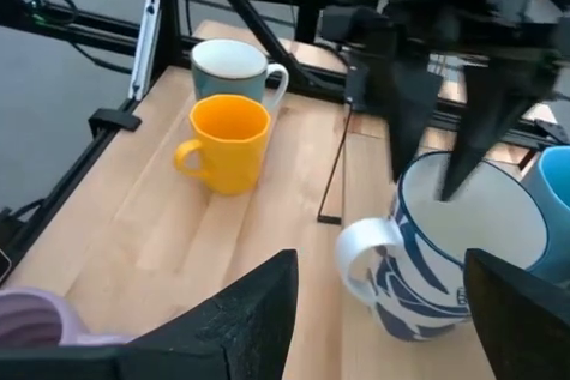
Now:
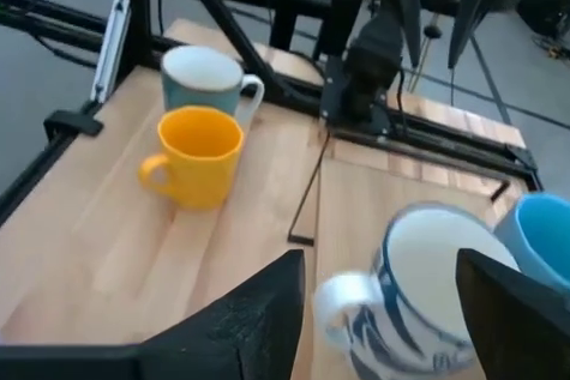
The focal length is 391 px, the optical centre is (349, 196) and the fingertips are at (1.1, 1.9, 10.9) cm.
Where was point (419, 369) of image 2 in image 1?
[443, 309]
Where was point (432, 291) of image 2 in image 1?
[454, 230]
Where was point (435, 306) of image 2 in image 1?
[454, 241]
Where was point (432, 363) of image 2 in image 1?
[456, 300]
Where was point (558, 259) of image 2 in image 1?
out of view
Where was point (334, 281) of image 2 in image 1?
[352, 228]
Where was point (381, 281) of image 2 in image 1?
[398, 222]
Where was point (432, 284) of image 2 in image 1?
[455, 223]
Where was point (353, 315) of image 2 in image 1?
[375, 266]
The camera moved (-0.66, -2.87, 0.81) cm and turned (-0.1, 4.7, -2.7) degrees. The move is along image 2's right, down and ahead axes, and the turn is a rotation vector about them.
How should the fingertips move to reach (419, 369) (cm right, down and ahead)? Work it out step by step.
Match in image 1: (443, 309)
Lens distortion: small
Without the rotation = (443, 309) rotated by (0.1, -4.7, 2.7) degrees = (404, 310)
Disparity in y = 310 - 369 = -59 px
Pixels from centre = 310 - 196 = 114 px
Depth = (focal length * move down - pixels from centre * move ahead) / disparity = (391 * (-2.87) - 114 * 0.81) / (-59) = (-1122.17 - 92.34) / (-59) = -1214.51 / (-59) = 20.6 cm
Right of the camera = (x - centre x) * depth / focal length = (419 - 349) * 20.6 / 391 = 3.7 cm
Down from the camera = (y - centre y) * depth / focal length = (369 - 196) * 20.6 / 391 = 9.1 cm
From the fingertips = (right, down, depth) - fingertips = (3.7, 9.1, 20.6) - (1.1, 1.9, 10.9) = (2.6, 7.2, 9.7) cm
Is that point where the fingertips would close? no
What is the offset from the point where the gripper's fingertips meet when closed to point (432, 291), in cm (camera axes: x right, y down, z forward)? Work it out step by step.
Match in image 1: (454, 230)
Lens distortion: small
Without the rotation = (454, 230) rotated by (0.1, -4.7, 2.7) degrees = (419, 233)
Disparity in y = 233 - 291 = -58 px
Pixels from centre = 233 - 196 = 37 px
Depth = (focal length * move down - pixels from centre * move ahead) / disparity = (391 * (-2.87) - 37 * 0.81) / (-58) = (-1122.17 - 29.97) / (-58) = -1152.14 / (-58) = 19.9 cm
Right of the camera = (x - centre x) * depth / focal length = (432 - 349) * 19.9 / 391 = 4.2 cm
Down from the camera = (y - centre y) * depth / focal length = (291 - 196) * 19.9 / 391 = 4.8 cm
From the fingertips = (right, down, depth) - fingertips = (4.2, 4.8, 19.9) - (1.1, 1.9, 10.9) = (3.1, 2.9, 9.0) cm
Is that point where the fingertips would close? no
